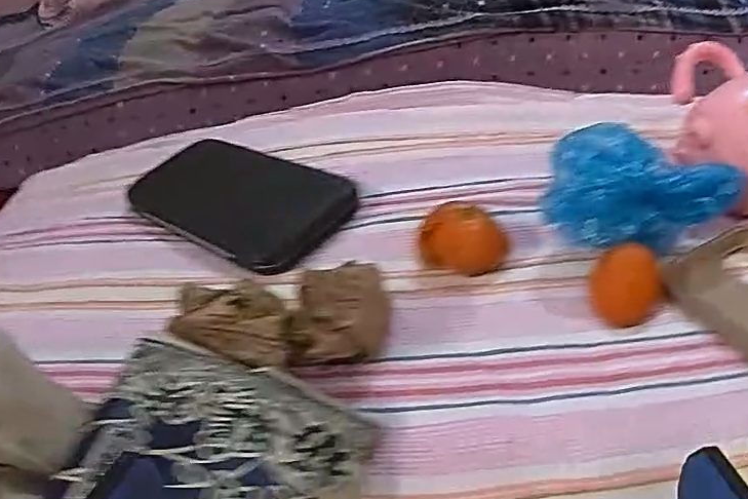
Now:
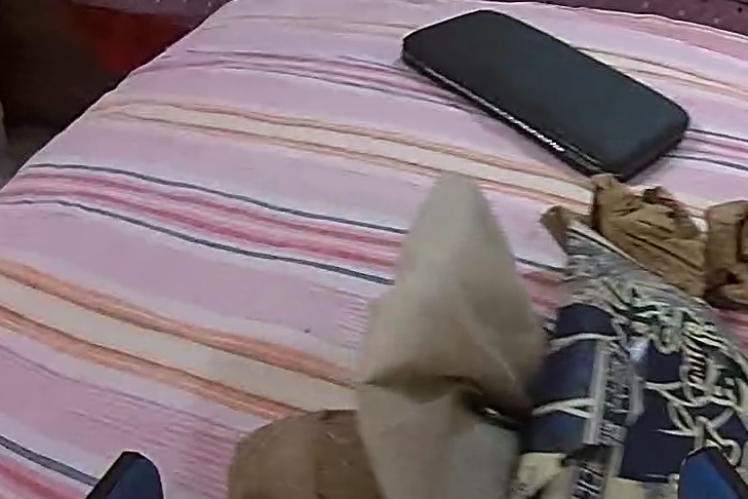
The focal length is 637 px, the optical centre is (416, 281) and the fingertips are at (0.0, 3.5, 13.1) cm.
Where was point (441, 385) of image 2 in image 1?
out of view
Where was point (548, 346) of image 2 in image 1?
[81, 432]
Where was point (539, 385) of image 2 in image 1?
[66, 461]
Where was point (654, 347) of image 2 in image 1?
[161, 421]
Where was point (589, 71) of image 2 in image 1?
[271, 173]
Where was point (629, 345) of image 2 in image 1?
[145, 422]
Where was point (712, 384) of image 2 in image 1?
[239, 441]
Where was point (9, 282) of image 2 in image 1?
out of view
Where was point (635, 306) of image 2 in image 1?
[170, 390]
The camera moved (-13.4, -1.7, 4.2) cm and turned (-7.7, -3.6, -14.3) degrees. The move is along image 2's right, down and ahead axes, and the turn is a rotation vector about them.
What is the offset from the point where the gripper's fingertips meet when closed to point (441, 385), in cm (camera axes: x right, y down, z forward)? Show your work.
In image 1: out of view, so can't triangulate
Depth ≈ 11.9 cm
Right of the camera = (x − centre x) × depth ÷ focal length = (441 − 416) × 11.9 ÷ 637 = 0.5 cm
Down from the camera = (y − centre y) × depth ÷ focal length = (385 − 281) × 11.9 ÷ 637 = 1.9 cm
Offset = (right, down, depth) − fingertips = (0.5, 1.9, 11.9) − (0.0, 3.5, 13.1) = (0.5, -1.6, -1.2) cm
Between the fingers? maybe
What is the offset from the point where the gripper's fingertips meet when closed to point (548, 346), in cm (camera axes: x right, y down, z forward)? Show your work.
In image 1: (81, 432)
Lens distortion: too large to triangulate
Depth ≈ 15.0 cm
Right of the camera = (x − centre x) × depth ÷ focal length = (548 − 416) × 15.0 ÷ 637 = 3.1 cm
Down from the camera = (y − centre y) × depth ÷ focal length = (346 − 281) × 15.0 ÷ 637 = 1.5 cm
Offset = (right, down, depth) − fingertips = (3.1, 1.5, 15.0) − (0.0, 3.5, 13.1) = (3.1, -2.0, 1.9) cm
Between the fingers? no
